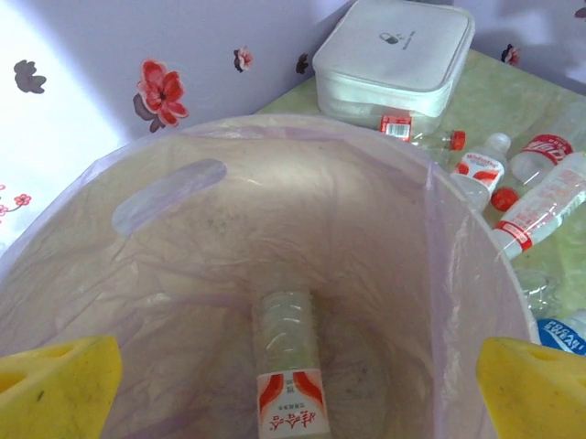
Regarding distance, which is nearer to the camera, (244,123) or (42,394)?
(42,394)

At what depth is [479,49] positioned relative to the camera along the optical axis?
76.8 centimetres

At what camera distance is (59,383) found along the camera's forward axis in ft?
0.241

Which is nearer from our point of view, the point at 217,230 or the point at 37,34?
the point at 217,230

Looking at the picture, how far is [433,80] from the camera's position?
547mm

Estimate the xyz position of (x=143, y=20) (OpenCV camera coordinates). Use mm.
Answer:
(-205, -271, 487)

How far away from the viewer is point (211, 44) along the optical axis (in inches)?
22.53

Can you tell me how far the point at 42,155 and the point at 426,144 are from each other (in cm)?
56.5

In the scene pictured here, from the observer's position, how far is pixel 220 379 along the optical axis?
41.2cm

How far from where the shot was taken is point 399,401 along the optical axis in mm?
363

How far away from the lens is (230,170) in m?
0.272

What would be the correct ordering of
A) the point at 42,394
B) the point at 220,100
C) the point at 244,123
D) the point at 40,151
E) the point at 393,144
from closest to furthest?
the point at 42,394 < the point at 393,144 < the point at 244,123 < the point at 40,151 < the point at 220,100

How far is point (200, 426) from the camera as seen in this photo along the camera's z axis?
0.383 m

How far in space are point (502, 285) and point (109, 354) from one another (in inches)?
6.14

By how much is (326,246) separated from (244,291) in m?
0.112

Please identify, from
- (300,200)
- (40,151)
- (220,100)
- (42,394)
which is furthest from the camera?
(220,100)

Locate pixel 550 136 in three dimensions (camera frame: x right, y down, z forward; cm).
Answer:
(36.7, -11.7, 50.7)

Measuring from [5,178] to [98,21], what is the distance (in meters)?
0.250

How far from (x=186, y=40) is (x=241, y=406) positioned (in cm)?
51.2

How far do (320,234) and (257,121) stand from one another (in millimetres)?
122

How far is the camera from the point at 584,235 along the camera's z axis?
479 mm

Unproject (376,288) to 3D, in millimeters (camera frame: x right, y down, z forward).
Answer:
(76, 63, 327)

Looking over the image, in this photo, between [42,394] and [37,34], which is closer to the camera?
[42,394]
